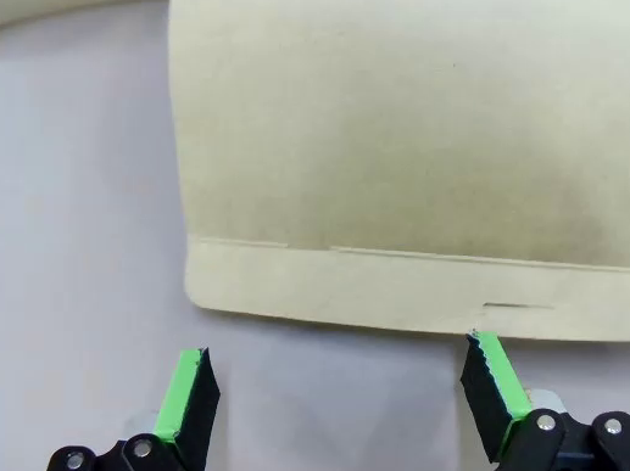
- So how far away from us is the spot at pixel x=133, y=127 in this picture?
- 203 mm
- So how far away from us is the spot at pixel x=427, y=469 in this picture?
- 147 mm
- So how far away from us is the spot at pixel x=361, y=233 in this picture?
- 155 mm
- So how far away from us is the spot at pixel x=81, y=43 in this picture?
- 228 mm
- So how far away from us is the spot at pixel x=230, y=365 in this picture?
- 164 mm
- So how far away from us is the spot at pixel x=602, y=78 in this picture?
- 115 mm
